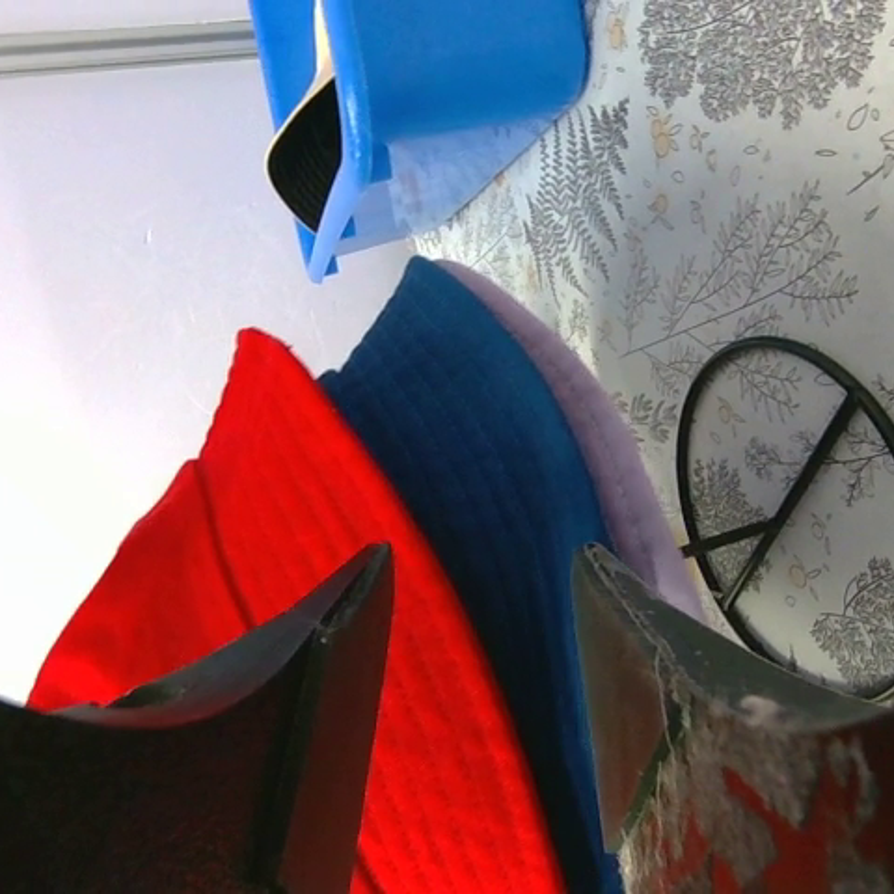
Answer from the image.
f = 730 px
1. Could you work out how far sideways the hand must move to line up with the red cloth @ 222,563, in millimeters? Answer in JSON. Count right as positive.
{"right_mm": -71}
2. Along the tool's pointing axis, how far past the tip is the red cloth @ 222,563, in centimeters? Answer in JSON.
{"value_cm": 2.1}
